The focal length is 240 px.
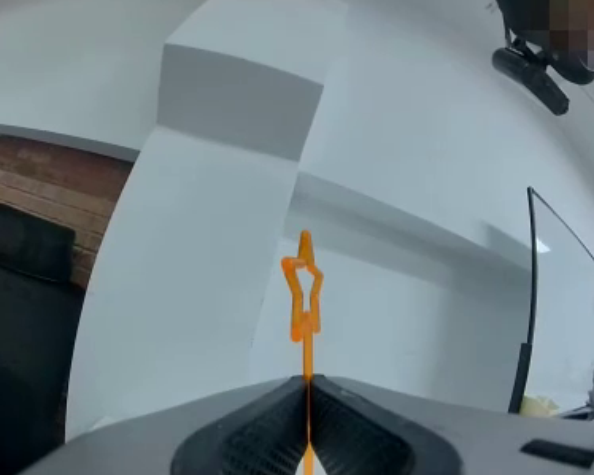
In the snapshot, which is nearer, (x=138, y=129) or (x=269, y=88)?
(x=269, y=88)

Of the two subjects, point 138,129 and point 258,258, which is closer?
point 258,258

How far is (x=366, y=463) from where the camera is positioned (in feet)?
0.179

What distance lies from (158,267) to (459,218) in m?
0.931

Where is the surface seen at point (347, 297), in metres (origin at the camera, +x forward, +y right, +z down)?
(0.751, 0.163, 0.195)

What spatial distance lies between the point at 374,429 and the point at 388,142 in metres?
0.846

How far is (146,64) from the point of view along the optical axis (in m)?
0.668

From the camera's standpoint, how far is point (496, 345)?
33.63 inches

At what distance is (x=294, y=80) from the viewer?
0.508 m

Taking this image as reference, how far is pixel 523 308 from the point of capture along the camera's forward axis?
0.951 meters

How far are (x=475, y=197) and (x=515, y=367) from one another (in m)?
0.924

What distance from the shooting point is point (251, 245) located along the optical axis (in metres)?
0.540

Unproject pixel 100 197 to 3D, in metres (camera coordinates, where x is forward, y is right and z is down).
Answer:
(0.663, -0.641, -0.143)

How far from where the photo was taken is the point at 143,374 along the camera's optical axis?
41.7 cm

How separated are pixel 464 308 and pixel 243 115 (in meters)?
1.062

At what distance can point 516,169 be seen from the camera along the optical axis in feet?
3.171

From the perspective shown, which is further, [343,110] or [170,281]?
[343,110]

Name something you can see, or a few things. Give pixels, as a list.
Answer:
- stick (302, 321)
